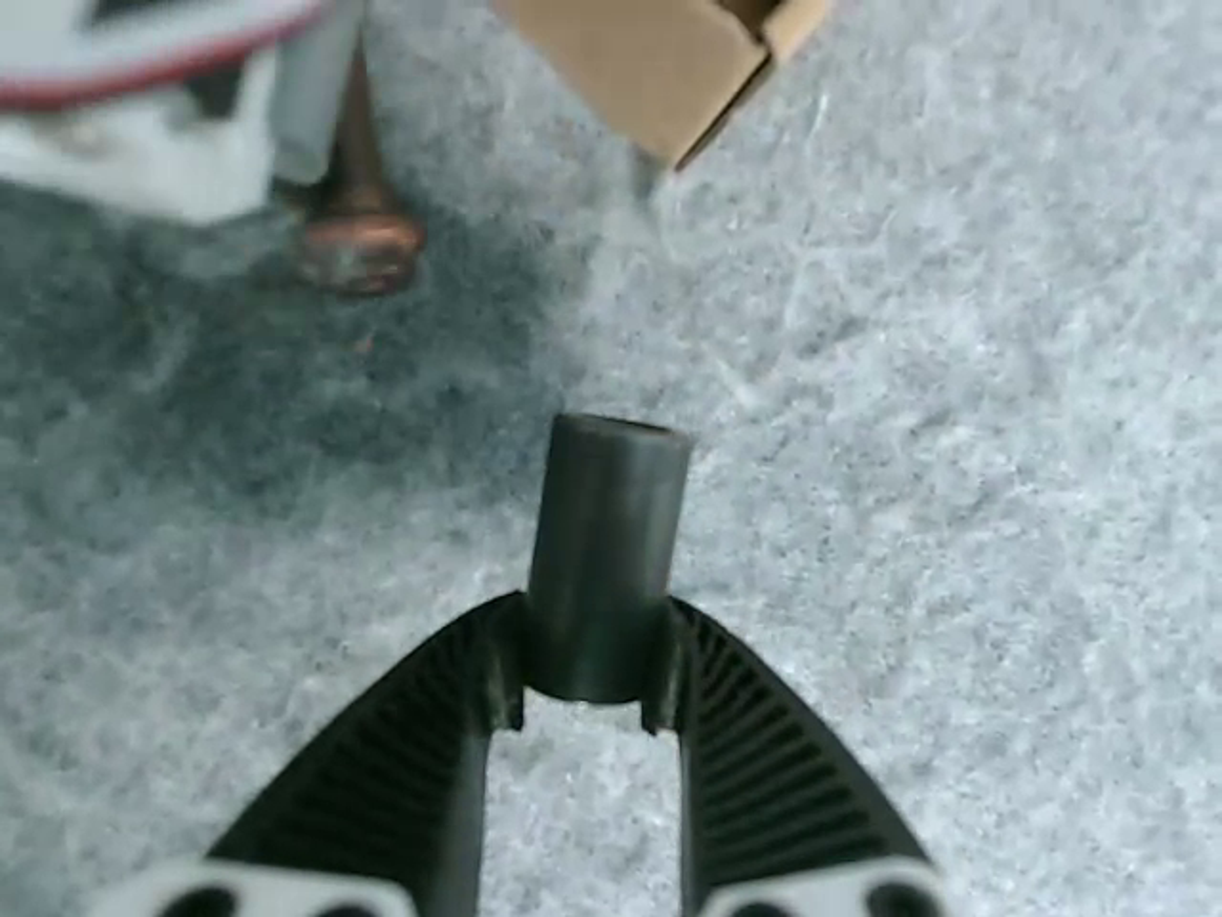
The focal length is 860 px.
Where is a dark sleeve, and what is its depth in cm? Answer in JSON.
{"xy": [608, 526], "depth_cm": 11.2}
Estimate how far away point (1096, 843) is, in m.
0.193
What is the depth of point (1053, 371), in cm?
19.3
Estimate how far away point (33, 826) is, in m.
0.140
